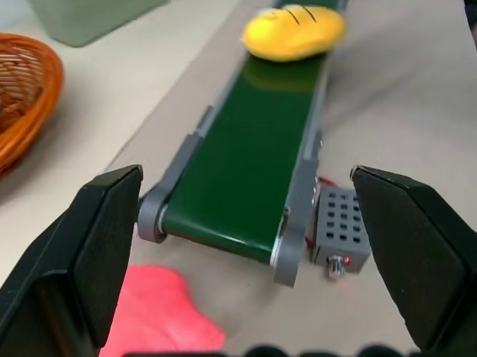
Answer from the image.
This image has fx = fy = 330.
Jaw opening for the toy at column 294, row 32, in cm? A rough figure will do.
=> Best guess: 6 centimetres.
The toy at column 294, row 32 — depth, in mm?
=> About 327 millimetres from the camera.
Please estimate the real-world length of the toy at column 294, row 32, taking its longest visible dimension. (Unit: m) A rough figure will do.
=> Somewhere around 0.10 metres.
